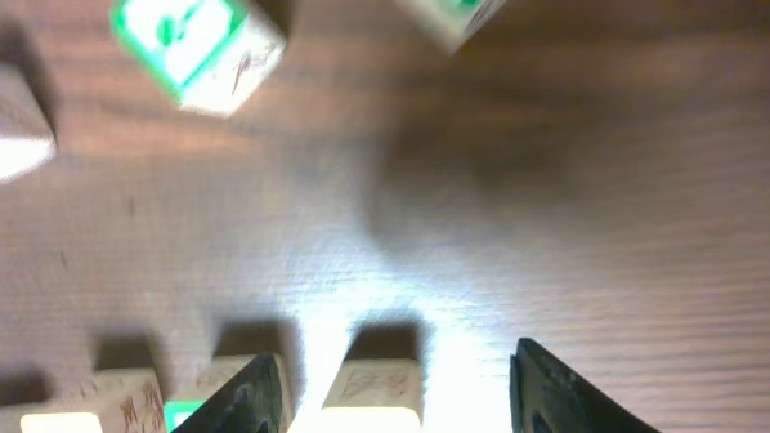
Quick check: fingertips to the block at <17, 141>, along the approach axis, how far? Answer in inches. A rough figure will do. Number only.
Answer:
3
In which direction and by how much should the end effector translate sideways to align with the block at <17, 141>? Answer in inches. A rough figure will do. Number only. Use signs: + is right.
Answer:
-5
